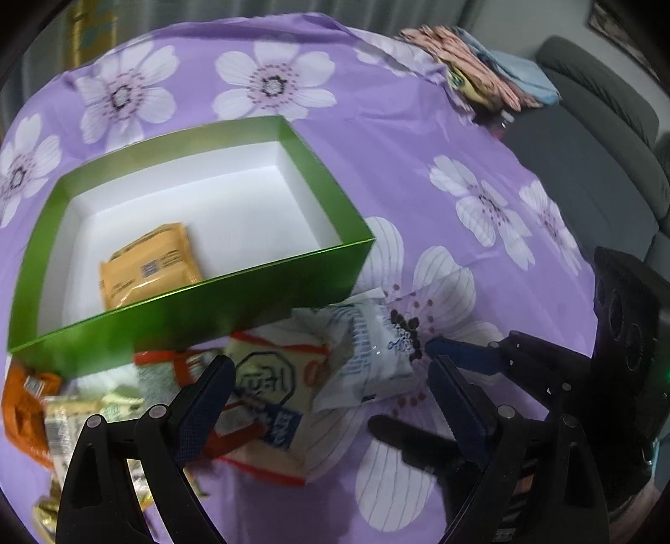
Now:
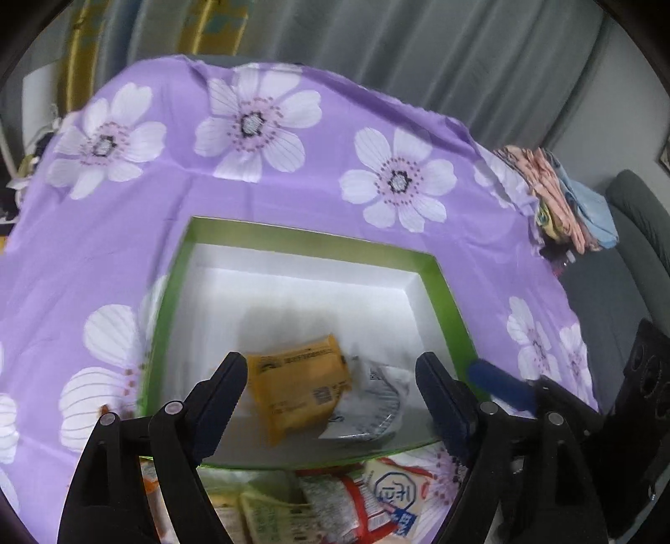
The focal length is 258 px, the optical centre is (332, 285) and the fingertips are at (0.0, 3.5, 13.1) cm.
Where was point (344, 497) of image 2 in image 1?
[169, 380]
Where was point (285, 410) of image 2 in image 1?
[120, 293]
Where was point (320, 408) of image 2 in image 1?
[146, 279]
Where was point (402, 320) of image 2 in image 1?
[276, 197]
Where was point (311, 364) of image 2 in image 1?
[146, 245]
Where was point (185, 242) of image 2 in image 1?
[54, 198]
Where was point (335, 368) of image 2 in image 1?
[166, 243]
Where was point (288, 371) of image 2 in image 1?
[126, 258]
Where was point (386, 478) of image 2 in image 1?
[248, 361]
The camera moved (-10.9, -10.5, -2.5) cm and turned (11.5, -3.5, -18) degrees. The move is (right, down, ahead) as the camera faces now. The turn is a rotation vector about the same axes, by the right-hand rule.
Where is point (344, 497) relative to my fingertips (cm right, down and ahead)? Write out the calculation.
Match in image 1: (169, 380)
Lens distortion: too large to triangulate
Depth by eye ≈ 13.8 cm
Right of the camera ≈ 0.8 cm
Down from the camera ≈ 15.1 cm
From the fingertips = (right, down, depth) − fingertips = (0.8, 15.1, 13.8) − (0.0, 3.5, 13.1) = (0.8, 11.6, 0.7) cm
Between the fingers? no
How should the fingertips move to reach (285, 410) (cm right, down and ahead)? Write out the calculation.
Match in image 1: (120, 293)
Lens distortion: too large to triangulate
Depth by eye ≈ 17.4 cm
Right of the camera ≈ -3.5 cm
Down from the camera ≈ 9.3 cm
From the fingertips = (right, down, depth) − fingertips = (-3.5, 9.3, 17.4) − (0.0, 3.5, 13.1) = (-3.5, 5.8, 4.3) cm
Between the fingers? no
